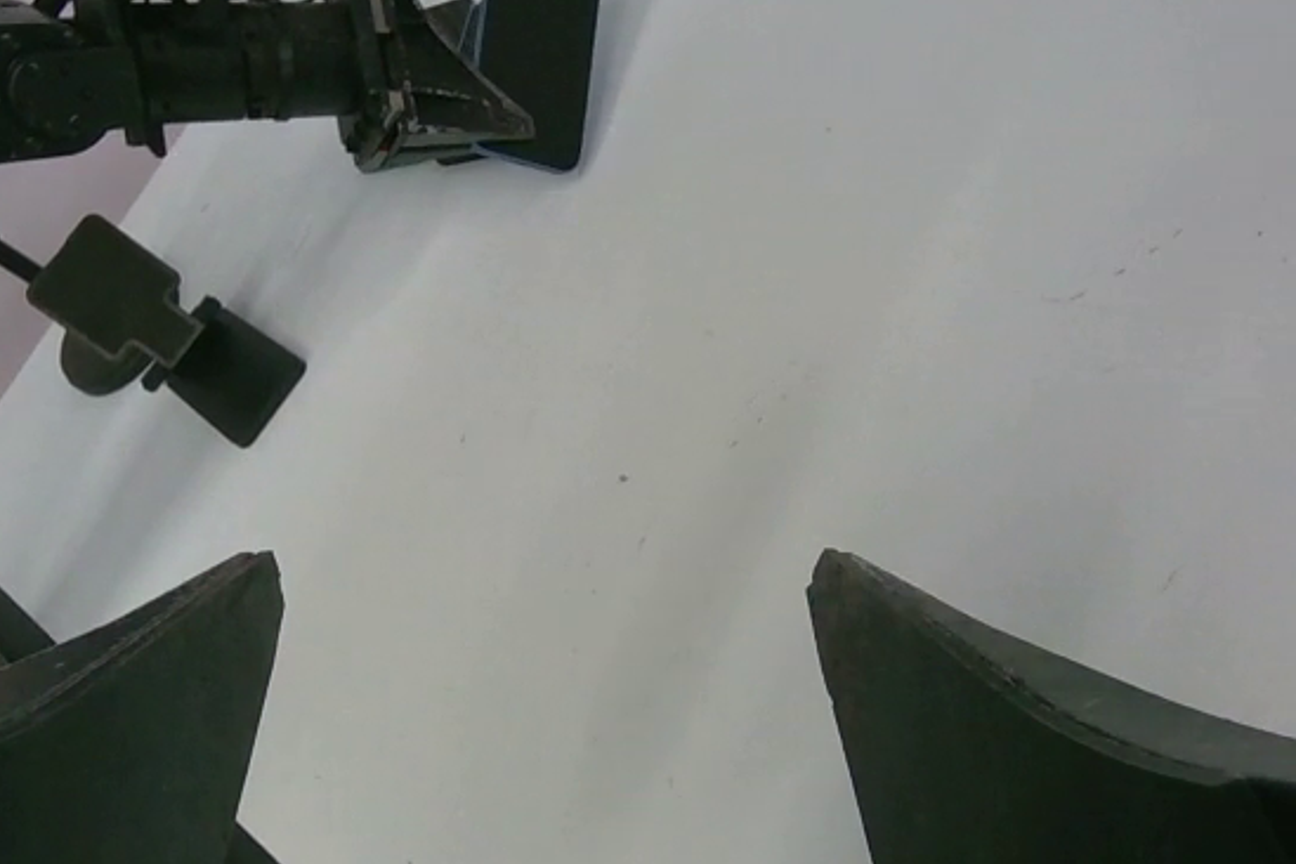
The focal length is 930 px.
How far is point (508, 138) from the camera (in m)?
0.529
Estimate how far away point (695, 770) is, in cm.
38.0
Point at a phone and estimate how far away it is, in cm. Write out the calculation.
Location: (546, 22)
Edge pixels: (473, 32), (592, 47)
Apparent size = sqrt((592 - 473)^2 + (47 - 32)^2) = 120 px
Real size ≈ 7.4 cm
Depth = focal length * real size / apparent size = 930 * 7.4 / 120 = 57.4 cm
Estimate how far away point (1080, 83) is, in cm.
42.9
